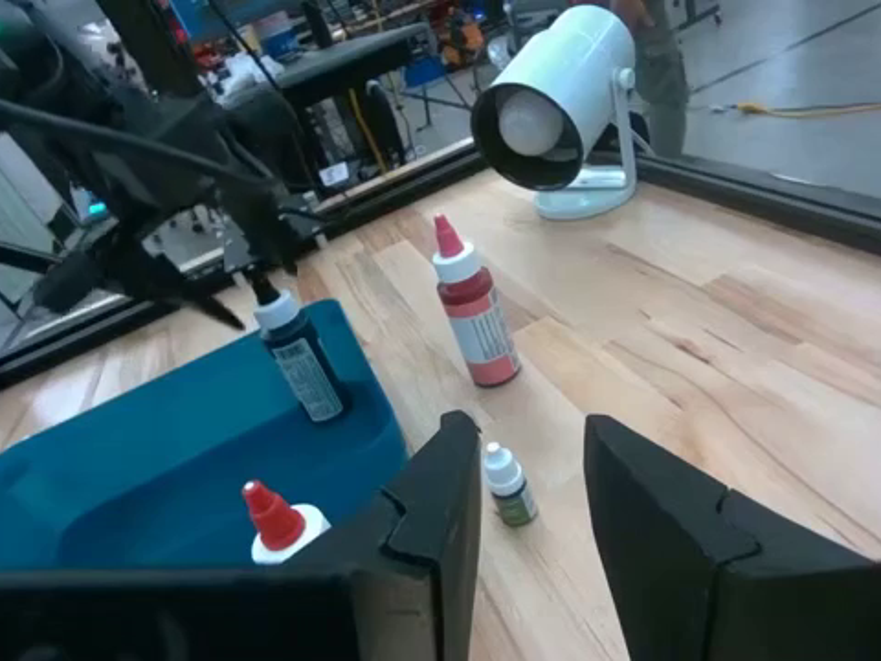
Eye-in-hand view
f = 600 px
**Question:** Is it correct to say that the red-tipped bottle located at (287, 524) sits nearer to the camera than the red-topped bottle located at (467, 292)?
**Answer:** Yes.

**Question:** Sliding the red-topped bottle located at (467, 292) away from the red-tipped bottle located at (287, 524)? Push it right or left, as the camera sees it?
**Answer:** Right.

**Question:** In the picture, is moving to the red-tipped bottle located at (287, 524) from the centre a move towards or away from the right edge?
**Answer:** Away from.

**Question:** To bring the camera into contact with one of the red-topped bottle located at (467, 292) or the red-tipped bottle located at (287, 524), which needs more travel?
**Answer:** The red-topped bottle.

